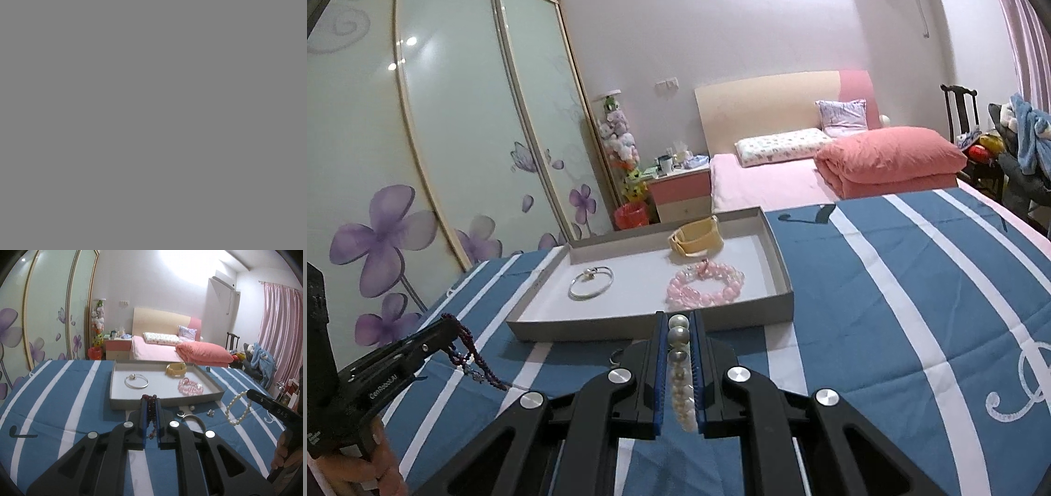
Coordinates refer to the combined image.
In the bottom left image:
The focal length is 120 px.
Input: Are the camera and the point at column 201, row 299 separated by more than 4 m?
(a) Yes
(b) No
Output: b
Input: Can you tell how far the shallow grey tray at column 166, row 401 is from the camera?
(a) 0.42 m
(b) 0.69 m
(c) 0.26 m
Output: c
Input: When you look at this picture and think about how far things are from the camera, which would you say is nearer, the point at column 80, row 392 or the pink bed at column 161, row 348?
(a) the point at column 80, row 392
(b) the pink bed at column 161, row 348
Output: a
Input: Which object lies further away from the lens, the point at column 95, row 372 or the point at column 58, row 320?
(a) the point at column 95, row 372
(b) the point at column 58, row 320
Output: b
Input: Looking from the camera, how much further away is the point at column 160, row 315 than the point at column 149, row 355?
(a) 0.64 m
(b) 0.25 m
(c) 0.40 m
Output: a
